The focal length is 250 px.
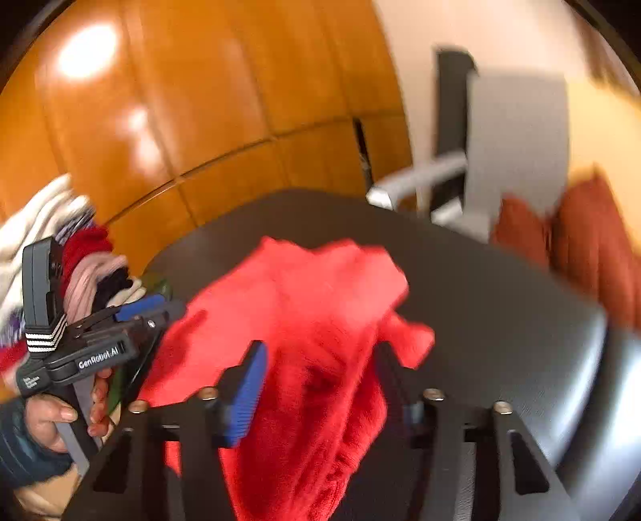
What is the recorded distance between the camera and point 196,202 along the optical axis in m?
0.756

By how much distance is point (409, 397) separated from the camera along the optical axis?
0.070 meters

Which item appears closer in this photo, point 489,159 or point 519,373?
point 519,373

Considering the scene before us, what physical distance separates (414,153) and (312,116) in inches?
26.21

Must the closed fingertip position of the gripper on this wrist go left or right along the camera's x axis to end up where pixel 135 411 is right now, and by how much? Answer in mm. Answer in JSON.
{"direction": "left", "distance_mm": 64}

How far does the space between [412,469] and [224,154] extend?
917 mm

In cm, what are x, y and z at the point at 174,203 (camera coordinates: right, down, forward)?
(-49.8, -26.3, 70.9)

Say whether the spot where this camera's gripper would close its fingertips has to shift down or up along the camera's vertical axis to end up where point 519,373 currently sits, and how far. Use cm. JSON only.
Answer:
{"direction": "down", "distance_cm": 3.7}

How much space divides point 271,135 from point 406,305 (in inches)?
32.60

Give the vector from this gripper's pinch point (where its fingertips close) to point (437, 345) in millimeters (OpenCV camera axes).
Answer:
(98, 18, 56)

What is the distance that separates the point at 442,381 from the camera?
158 mm

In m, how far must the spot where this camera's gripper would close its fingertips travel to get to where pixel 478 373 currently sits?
0.129

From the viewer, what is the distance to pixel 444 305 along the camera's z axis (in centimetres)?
21.4

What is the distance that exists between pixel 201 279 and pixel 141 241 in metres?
0.553

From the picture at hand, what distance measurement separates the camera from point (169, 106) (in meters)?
0.543

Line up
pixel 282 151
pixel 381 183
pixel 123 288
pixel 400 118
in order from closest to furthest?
1. pixel 123 288
2. pixel 381 183
3. pixel 282 151
4. pixel 400 118

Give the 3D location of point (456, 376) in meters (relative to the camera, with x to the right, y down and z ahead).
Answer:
(0.105, 0.074, 0.158)

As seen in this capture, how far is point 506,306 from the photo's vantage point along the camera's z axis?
0.617 feet

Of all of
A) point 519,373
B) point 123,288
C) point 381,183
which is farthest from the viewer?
point 381,183

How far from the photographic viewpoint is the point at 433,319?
20.6 cm

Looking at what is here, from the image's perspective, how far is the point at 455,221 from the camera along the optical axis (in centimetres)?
68.5

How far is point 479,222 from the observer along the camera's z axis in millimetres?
651

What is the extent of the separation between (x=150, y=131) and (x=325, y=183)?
0.726m

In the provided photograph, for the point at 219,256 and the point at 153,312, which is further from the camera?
the point at 219,256

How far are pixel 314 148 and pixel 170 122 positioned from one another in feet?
1.866

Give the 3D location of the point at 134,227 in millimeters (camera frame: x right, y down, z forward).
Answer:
(-640, -183, 658)

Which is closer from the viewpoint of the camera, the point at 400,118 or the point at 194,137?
the point at 194,137
